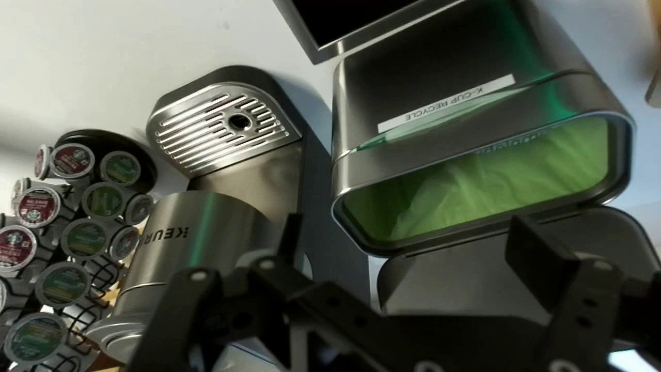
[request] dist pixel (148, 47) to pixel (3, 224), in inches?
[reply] around 11.3 inches
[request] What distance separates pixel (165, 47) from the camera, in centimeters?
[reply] around 44.1 centimeters
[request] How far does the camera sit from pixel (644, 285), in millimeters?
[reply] around 113 millimeters
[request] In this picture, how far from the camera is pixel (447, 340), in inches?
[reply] around 3.4 inches
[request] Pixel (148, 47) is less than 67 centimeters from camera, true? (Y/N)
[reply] Y
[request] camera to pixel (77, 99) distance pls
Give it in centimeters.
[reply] around 50.4 centimeters
